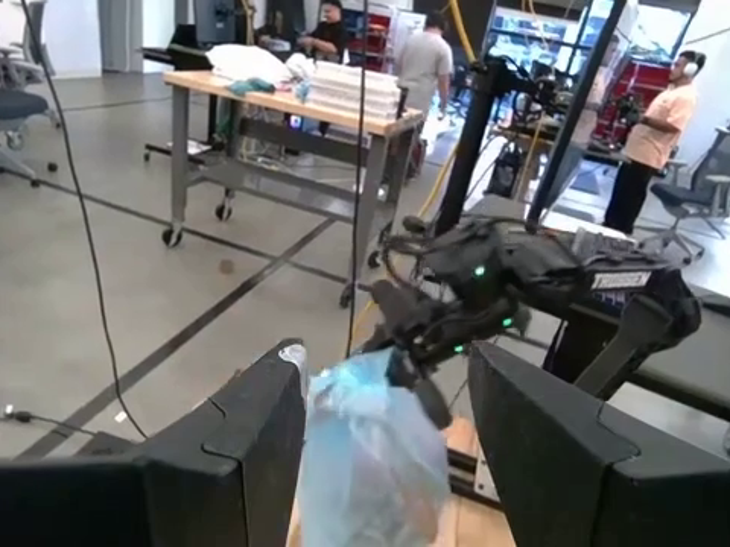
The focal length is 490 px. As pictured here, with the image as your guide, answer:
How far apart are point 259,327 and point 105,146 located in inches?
118.44

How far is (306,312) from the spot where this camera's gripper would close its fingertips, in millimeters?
2569

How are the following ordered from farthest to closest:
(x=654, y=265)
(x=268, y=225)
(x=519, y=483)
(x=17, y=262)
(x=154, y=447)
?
(x=268, y=225)
(x=17, y=262)
(x=654, y=265)
(x=519, y=483)
(x=154, y=447)

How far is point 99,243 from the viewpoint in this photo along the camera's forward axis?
9.523ft

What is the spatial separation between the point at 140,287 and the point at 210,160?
1.250 metres

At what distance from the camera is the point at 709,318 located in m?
1.209

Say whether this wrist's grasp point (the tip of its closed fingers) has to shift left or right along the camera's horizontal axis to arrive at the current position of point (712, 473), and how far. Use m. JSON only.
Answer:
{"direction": "right", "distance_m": 0.025}

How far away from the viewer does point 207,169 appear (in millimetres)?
3370

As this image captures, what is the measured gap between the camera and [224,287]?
2.717m

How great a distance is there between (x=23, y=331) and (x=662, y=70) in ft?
14.990

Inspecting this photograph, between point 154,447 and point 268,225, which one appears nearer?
point 154,447

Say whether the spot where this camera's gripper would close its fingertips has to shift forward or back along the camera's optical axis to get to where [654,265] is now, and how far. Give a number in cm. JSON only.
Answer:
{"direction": "forward", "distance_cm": 48.1}

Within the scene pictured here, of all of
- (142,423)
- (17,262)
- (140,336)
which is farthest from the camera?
(17,262)

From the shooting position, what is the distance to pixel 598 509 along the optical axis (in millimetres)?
62

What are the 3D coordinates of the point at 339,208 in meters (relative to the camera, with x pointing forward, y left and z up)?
(3.087, 0.159, 0.403)

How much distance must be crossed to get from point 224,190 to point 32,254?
1.496 meters

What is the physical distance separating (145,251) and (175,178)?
0.481 meters

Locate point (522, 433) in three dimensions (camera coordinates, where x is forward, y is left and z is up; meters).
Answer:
(0.081, -0.026, -0.026)

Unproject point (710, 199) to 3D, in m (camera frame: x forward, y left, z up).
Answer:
(4.405, -3.066, 0.653)

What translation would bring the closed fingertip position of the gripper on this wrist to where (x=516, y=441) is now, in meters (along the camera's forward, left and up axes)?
(-0.027, -0.018, -0.008)

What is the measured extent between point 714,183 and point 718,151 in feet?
0.926

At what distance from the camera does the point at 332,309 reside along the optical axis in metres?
2.730

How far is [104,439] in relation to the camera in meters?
1.003

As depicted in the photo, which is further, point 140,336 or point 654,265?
point 140,336

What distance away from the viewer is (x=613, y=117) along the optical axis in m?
3.930

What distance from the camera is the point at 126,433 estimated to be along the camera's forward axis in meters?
1.728

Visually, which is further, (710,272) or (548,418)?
(710,272)
